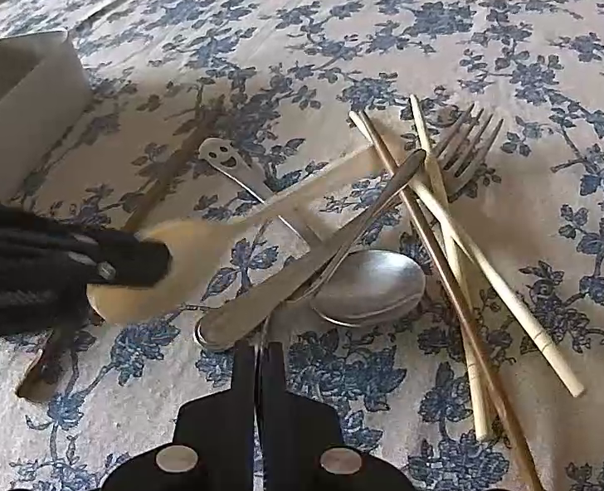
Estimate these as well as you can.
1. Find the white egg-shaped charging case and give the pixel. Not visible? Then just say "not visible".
not visible
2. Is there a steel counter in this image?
No.
3. At which pixel can you see the blue-flowered cloth, and how far away, in cm? Not visible? Then just say "not visible".
column 551, row 21, 34.2 centimeters
4. At which pixel can you see a cream spoon, and how far away, in cm? Not visible? Then just say "not visible".
column 191, row 261, 19.8 centimeters
5. Depth comparison between the point at column 598, row 428 and the point at column 33, row 197: which is farther?
The point at column 33, row 197, by depth.
